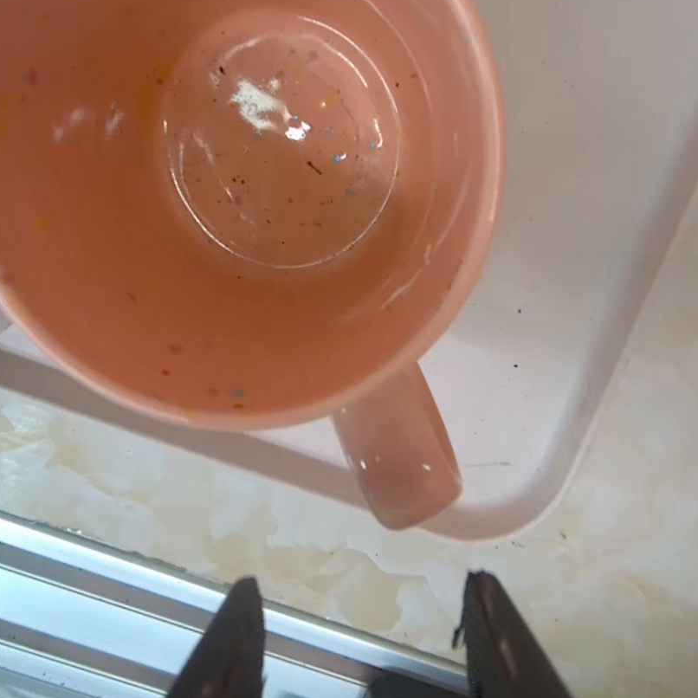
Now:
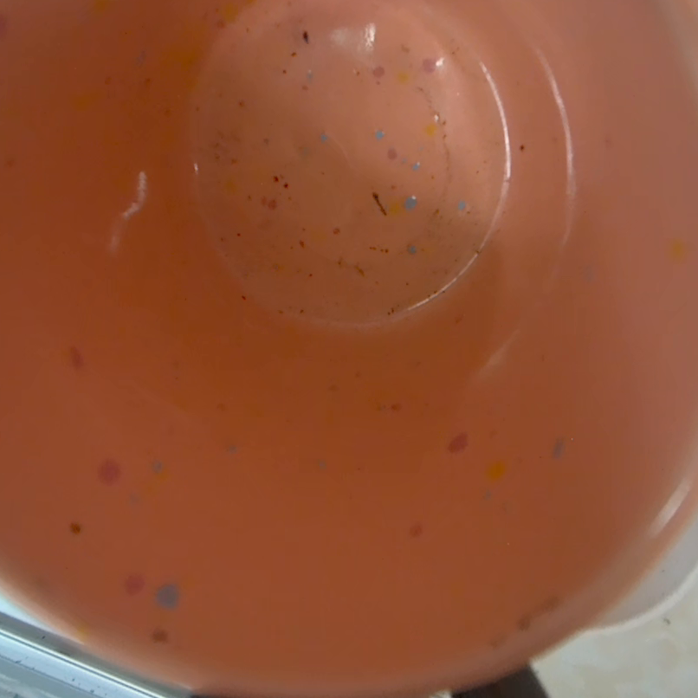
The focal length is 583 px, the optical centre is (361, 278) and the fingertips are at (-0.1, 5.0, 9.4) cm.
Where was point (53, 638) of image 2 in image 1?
[25, 634]
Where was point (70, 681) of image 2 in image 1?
[41, 676]
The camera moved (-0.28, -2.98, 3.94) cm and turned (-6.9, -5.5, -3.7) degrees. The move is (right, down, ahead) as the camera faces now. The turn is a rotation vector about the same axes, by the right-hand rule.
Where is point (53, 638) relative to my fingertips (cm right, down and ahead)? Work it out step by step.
In image 1: (25, 634)
Lens distortion: small
Without the rotation = (25, 634) rotated by (6.9, 5.5, 3.7) degrees = (95, 512)
Disparity in y = 512 − 638 = -126 px
Pixels from centre = 512 − 278 = 234 px
Depth = (focal length × move down − pixels from centre × move ahead) / disparity = (583 × (-2.98) − 234 × 3.94) / (-126) = (-1737.34 − 921.96) / (-126) = -2659.3 / (-126) = 21.1 cm
Right of the camera ≈ -11.2 cm
Down from the camera ≈ 12.3 cm
From the fingertips = (right, down, depth) − fingertips = (-11.2, 12.3, 21.1) − (-0.1, 5.0, 9.4) = (-11.1, 7.3, 11.7) cm
If I closed now, would that point be between the fingertips? no
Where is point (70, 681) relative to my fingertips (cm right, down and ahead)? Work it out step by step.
In image 1: (41, 676)
Lens distortion: small
Without the rotation = (41, 676) rotated by (6.9, 5.5, 3.7) degrees = (109, 549)
Disparity in y = 549 − 681 = -132 px
Pixels from centre = 549 − 278 = 271 px
Depth = (focal length × move down − pixels from centre × move ahead) / disparity = (583 × (-2.98) − 271 × 3.94) / (-132) = (-1737.34 − 1067.74) / (-132) = -2805.08 / (-132) = 21.3 cm
Right of the camera ≈ -10.7 cm
Down from the camera ≈ 13.8 cm
From the fingertips = (right, down, depth) − fingertips = (-10.7, 13.8, 21.3) − (-0.1, 5.0, 9.4) = (-10.6, 8.8, 11.9) cm
If I closed now, would that point be between the fingertips? no
